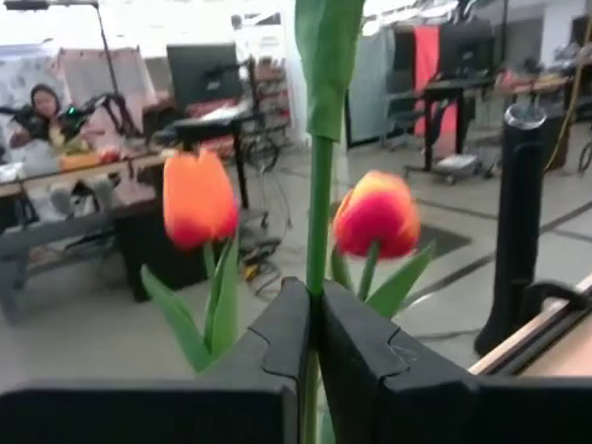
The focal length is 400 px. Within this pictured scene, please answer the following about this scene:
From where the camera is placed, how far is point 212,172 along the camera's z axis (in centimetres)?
19.6

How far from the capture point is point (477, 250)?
2.717 m

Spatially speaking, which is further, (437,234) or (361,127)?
(361,127)

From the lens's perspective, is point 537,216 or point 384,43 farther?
point 384,43

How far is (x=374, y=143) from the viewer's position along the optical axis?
564.5cm

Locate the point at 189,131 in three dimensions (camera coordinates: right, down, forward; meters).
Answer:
(-0.837, -0.707, 3.084)

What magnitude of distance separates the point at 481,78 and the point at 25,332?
171.09 inches

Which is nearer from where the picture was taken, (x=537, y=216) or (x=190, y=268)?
(x=537, y=216)

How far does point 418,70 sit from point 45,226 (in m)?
4.470

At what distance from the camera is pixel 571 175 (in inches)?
154.88

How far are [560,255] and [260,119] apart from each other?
2241 mm

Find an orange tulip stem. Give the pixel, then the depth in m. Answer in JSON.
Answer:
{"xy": [318, 160], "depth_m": 0.095}

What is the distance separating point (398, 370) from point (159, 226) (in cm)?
248.4

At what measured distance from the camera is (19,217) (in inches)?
93.63

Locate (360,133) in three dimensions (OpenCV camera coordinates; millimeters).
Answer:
(880, -1215, 5571)

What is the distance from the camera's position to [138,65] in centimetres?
405.0

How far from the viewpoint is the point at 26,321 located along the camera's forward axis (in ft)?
7.832

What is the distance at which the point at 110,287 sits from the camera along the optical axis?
8.887ft
